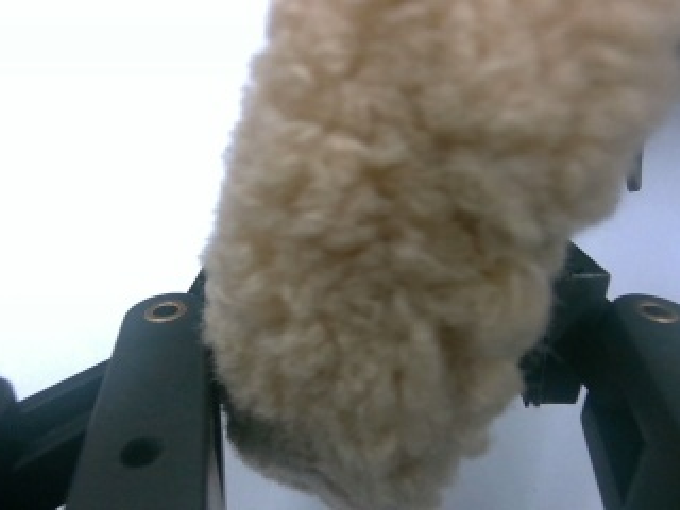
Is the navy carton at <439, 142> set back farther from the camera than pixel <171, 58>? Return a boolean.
no navy carton in view
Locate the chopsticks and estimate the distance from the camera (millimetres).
chopsticks not found
